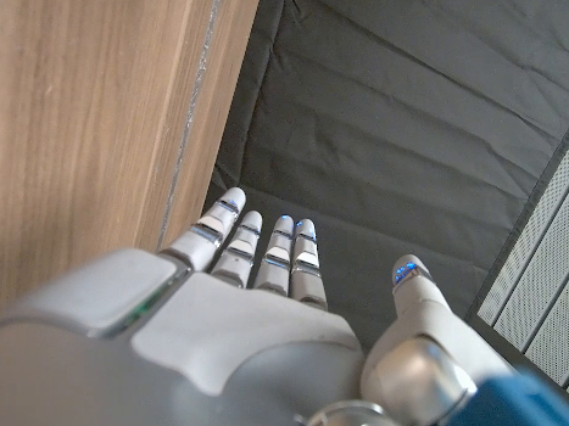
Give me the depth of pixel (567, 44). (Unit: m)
0.593 meters
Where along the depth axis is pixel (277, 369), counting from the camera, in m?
0.061 meters
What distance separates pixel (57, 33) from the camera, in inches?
5.9 inches
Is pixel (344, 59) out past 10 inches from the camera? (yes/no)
yes
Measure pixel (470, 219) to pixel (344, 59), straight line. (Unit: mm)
503 millimeters
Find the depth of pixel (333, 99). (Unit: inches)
24.3 inches
